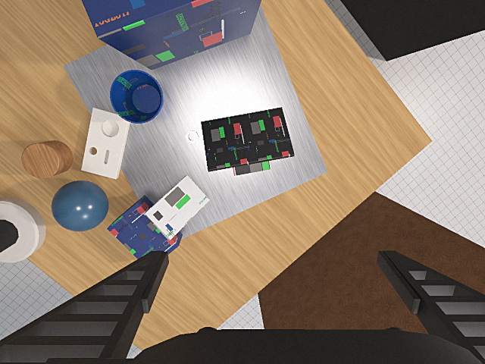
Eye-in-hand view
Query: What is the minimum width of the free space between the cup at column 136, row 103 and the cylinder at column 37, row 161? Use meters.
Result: 0.096 m
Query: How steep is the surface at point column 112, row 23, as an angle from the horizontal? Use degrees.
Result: 0 degrees
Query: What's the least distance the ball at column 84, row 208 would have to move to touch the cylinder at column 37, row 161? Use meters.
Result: 0.017 m
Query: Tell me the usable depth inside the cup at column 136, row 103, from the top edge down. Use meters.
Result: 0.047 m
